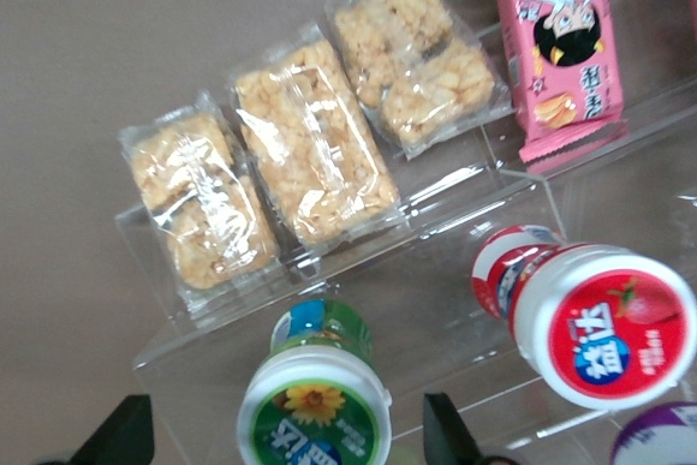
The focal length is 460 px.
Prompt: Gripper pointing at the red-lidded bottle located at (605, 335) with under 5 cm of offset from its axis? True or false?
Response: False

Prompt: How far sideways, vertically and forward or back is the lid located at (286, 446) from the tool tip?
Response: Left: 0.2 cm, down: 2.0 cm, forward: 0.4 cm

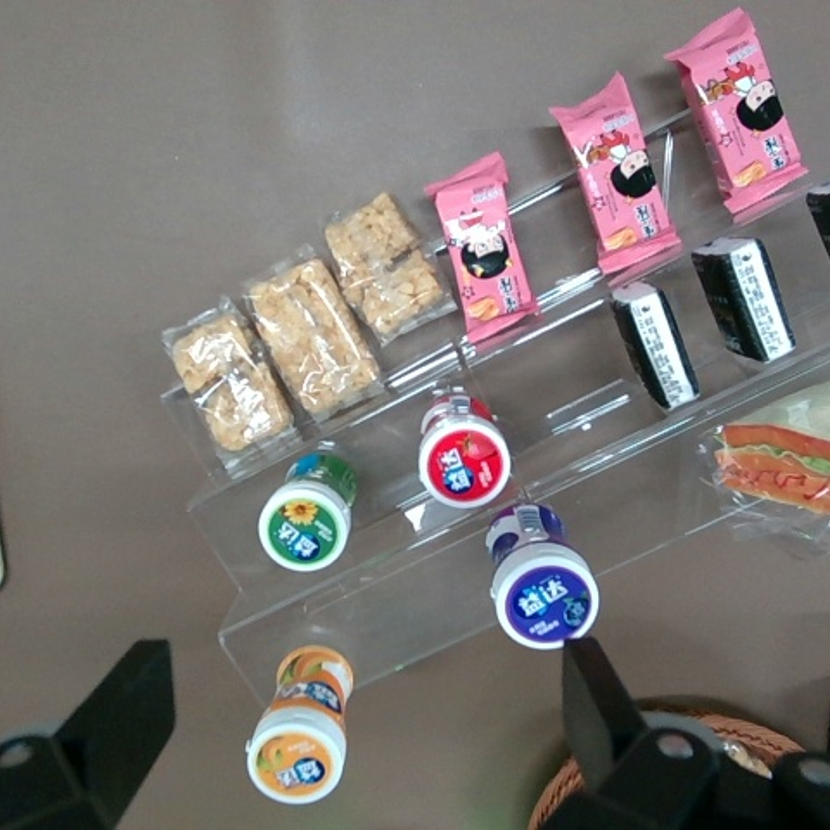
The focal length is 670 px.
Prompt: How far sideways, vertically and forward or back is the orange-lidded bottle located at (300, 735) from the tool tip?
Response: Left: 5.6 cm, down: 15.3 cm, forward: 20.0 cm

